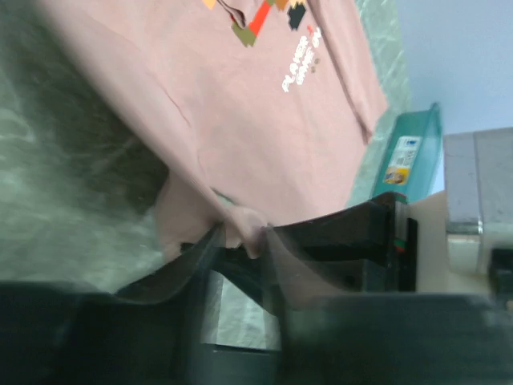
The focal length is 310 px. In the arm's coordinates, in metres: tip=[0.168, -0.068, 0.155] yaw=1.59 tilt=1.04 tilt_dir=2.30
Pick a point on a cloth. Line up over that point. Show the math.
Cloth: at (255, 95)
Where the gripper would land: (94, 182)
Error right in the image ≈ 0.187 m
Error up in the image ≈ 0.066 m
Image right, in the arm's axes = (cos(yaw), sin(yaw)) = (cos(1.59), sin(1.59)) = (-0.019, 1.000)
Image up, in the arm's axes = (-sin(yaw), cos(yaw)) = (-1.000, -0.019)
Move = error right · image right + error up · image up = 0.187 · (-0.019, 1.000) + 0.066 · (-1.000, -0.019) = (-0.070, 0.186) m
Target = tip + move = (0.168, -0.068) + (-0.070, 0.186) = (0.098, 0.118) m
Distance to move = √((-0.070)² + 0.186²) = 0.199 m
Lined up to begin with (within 0.02 m)? 0.199 ≥ 0.02, so no
